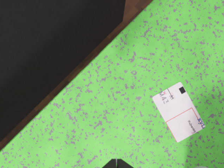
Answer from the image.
(1) Compute the depth of the card near (178, 112) in camera coordinates. Use cm.
Solution: Roughly 25.1cm.
(2) How far is the surface at (89, 111) from where the picture was taken? Use cm.
Solution: I'd estimate 25.4cm.
(3) Out of the surface at (206, 141) and the surface at (65, 59), which is closer in?
Solution: Should be the surface at (206, 141).
